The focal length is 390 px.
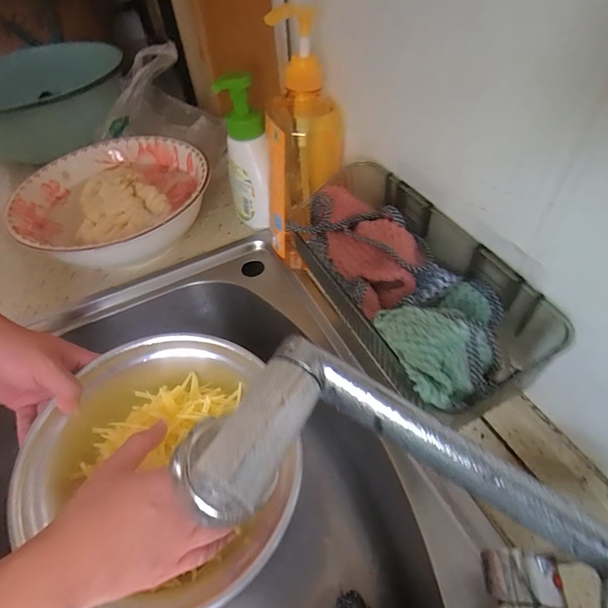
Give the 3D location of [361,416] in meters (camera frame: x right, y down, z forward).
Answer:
(0.026, 0.051, 0.176)

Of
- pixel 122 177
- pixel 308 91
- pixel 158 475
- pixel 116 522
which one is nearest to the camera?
pixel 116 522

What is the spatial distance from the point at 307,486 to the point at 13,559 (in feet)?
1.098

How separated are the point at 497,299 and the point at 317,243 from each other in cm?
17.5

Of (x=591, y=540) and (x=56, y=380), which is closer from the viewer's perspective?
(x=591, y=540)

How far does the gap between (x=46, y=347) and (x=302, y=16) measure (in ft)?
1.264

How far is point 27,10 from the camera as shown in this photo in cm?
75.9

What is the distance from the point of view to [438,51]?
0.500m

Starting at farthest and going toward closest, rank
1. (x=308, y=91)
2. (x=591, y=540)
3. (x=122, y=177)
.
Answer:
(x=122, y=177) → (x=308, y=91) → (x=591, y=540)

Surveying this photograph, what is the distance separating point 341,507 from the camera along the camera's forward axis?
0.486 m

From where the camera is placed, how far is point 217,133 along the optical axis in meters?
0.661

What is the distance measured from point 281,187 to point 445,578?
0.386m

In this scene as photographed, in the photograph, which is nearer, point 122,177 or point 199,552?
point 199,552

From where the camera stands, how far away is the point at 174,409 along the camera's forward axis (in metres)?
0.428

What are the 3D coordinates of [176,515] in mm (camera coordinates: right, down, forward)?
(-99, 164, 301)

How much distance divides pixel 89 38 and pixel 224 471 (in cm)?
98.5

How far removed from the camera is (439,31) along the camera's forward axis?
0.464m

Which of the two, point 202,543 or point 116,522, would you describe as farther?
point 202,543

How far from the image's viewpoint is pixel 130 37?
103.5 centimetres

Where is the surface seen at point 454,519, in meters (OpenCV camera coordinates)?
(0.121, 0.174, 0.312)

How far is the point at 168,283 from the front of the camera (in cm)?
51.0

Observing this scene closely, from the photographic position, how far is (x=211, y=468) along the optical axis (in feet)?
0.536

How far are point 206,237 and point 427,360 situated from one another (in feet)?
1.349
